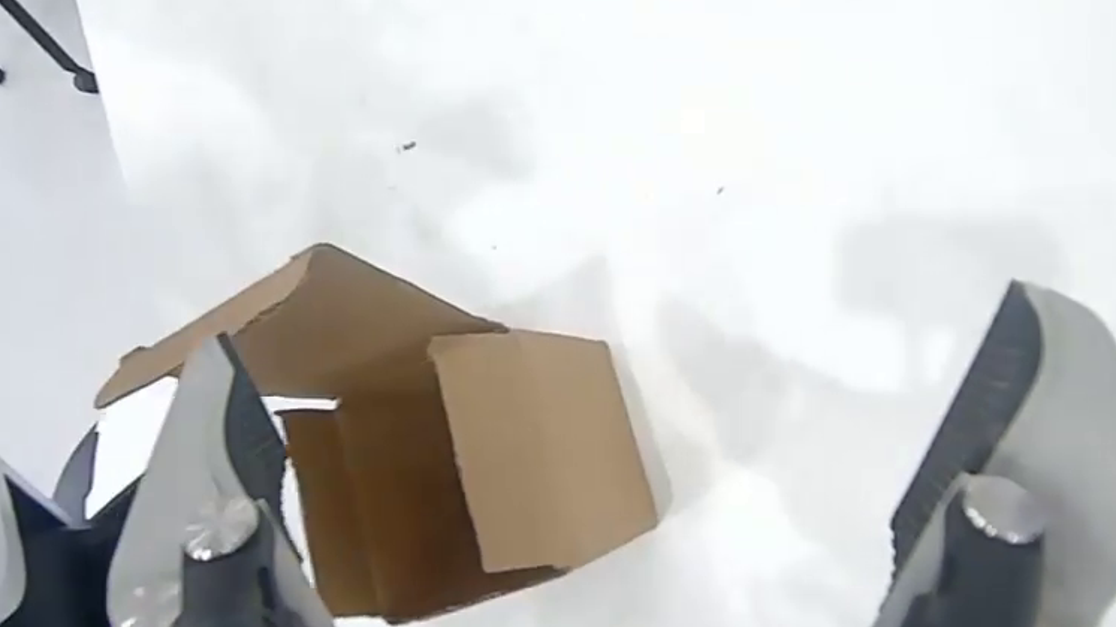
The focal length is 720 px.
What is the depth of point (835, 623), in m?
0.260
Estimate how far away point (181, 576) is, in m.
0.076
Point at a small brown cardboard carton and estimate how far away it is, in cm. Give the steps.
Pixel: (471, 464)
Edges: (249, 286), (571, 568)
Apparent size = sqrt((571 - 249)^2 + (568 - 286)^2) = 428 px
Physical size: about 12.2 cm
Distance from the camera = focal length * physical size / apparent size = 720 * 12.2 / 428 = 20.5 cm
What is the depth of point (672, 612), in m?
0.286
